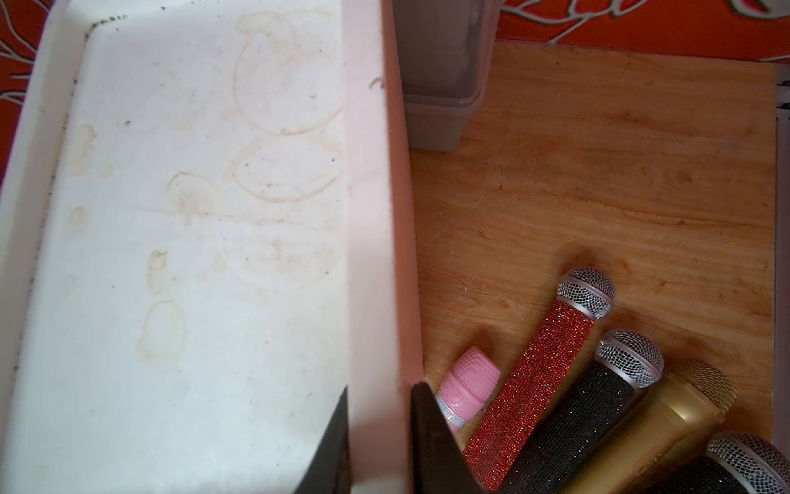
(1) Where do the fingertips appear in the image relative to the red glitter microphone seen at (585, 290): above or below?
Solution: In the image, the fingertips are below the red glitter microphone seen at (585, 290).
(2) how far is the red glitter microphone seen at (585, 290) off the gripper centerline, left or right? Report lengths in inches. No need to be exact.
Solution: Estimate: 8 inches to the right.
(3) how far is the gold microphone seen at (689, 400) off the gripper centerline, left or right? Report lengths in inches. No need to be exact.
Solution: Estimate: 11 inches to the right.
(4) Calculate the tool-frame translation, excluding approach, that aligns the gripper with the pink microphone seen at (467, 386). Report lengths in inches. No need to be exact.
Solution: Go 3 inches to the right and 6 inches down.
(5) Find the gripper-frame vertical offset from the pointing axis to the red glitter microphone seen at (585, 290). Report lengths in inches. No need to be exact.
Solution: It's 3 inches down.
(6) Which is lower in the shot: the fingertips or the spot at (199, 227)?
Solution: In the shot, the fingertips appear lower than the spot at (199, 227).
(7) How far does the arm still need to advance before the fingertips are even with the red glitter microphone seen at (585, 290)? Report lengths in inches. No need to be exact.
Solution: About 7 inches along the axis.
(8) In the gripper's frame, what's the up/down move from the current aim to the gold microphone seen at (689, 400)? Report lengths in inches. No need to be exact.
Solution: Target offset 6 inches down.
